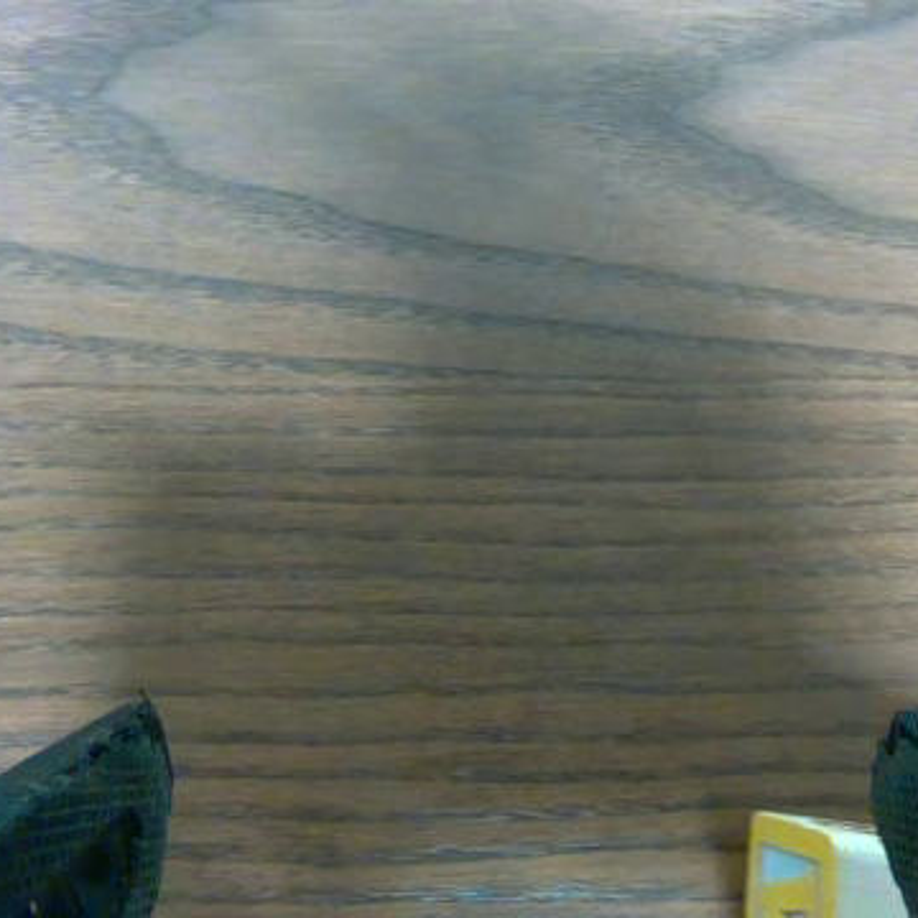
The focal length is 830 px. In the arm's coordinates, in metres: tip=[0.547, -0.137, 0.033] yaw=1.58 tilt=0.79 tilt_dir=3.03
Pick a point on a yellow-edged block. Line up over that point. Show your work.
Yellow-edged block: at (801, 865)
Spot straight below the gripper: (488, 749)
Gap right in the picture ≈ 0.042 m
Gap up in the picture ≈ -0.014 m
Picture right, in the arm's axes = (cos(yaw), sin(yaw)) = (cos(1.58), sin(1.58)) = (-0.009, 1.000)
Picture up, in the arm's axes = (-sin(yaw), cos(yaw)) = (-1.000, -0.009)
Move = gap right × picture right + gap up × picture up = 0.042 × (-0.009, 1.000) + (-0.014) × (-1.000, -0.009) = (0.014, 0.042) m
Target = tip + move = (0.547, -0.137) + (0.014, 0.042) = (0.561, -0.095) m
Distance to move = √(0.014² + 0.042²) = 0.044 m
Lined up already (within 0.02 m)? 0.044 ≥ 0.02, so no
